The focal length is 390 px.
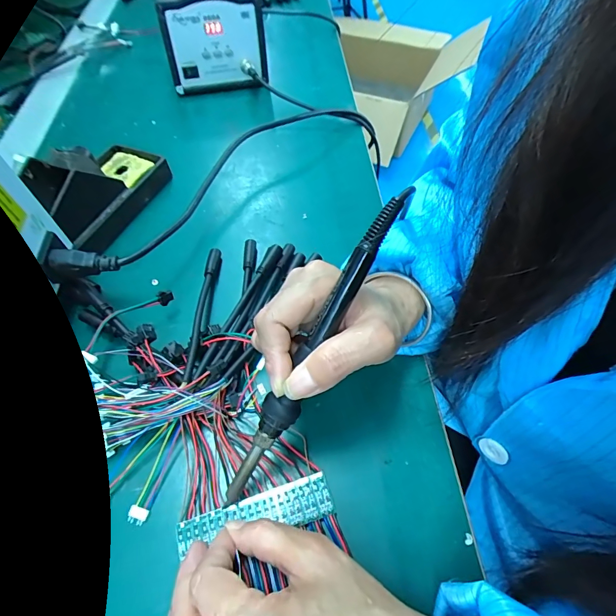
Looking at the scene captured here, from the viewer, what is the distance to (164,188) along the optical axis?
1.396 ft

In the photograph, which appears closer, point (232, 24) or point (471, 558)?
point (471, 558)

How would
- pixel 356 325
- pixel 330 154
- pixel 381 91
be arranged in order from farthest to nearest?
1. pixel 381 91
2. pixel 330 154
3. pixel 356 325

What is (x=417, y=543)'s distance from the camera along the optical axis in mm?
234

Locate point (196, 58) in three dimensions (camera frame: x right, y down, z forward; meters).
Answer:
(-0.149, -0.335, 0.519)

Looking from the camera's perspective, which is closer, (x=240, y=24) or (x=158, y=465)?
(x=158, y=465)

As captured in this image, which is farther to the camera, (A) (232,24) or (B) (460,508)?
(A) (232,24)

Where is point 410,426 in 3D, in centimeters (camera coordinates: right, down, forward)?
(7.4, 8.5, 27.6)

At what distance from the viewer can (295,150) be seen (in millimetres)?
474

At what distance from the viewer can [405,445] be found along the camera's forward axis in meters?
0.27

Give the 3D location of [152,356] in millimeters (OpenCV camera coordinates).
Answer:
(-113, 35, 280)

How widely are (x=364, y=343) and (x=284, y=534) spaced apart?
0.363 ft

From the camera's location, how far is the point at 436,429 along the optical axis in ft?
0.90

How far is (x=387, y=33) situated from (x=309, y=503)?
2.41 metres

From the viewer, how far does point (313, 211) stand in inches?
16.16

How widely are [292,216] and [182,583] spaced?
0.32 metres

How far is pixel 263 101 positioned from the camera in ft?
1.79

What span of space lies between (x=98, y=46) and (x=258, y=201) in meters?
0.46

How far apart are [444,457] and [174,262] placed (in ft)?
0.93

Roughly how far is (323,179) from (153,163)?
0.19 m

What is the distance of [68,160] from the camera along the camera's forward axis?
33.7 centimetres

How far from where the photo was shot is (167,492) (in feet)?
0.83

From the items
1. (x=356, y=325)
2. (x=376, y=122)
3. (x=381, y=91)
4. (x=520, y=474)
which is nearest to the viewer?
(x=356, y=325)
